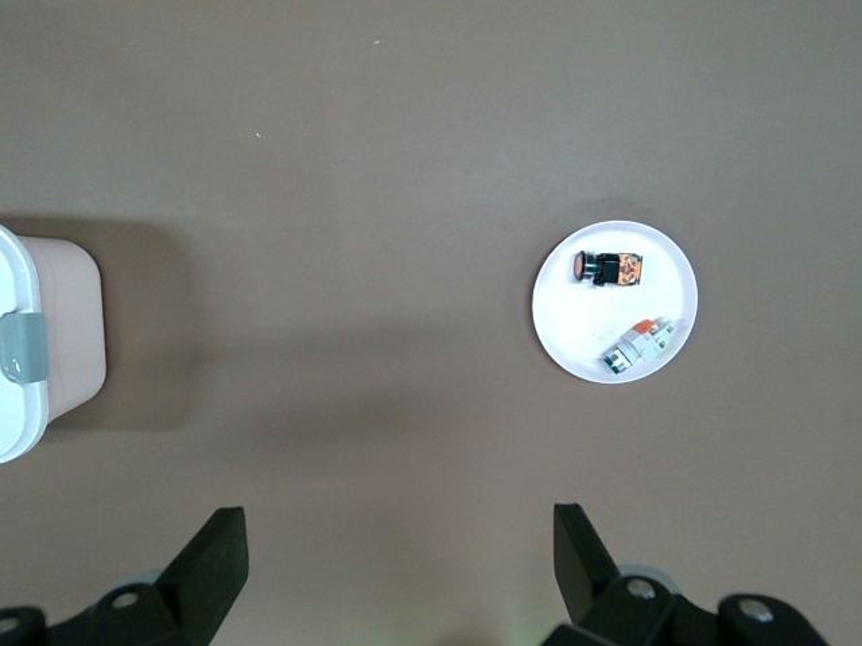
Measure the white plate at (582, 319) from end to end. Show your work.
Actual size ≈ 18.6 cm
Opposite edges: (532, 302), (697, 302)
Apparent size = 697 - 532 = 165 px
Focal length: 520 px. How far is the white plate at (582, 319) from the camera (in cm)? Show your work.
Distance from the camera = focal length × actual size / apparent size = 520 × 18.6 / 165 = 58.6 cm
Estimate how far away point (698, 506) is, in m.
0.639
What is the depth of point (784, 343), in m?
0.603
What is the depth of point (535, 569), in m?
0.660
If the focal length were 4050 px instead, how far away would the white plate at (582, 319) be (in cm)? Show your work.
Distance from the camera = focal length × actual size / apparent size = 4050 × 18.6 / 165 = 456.5 cm
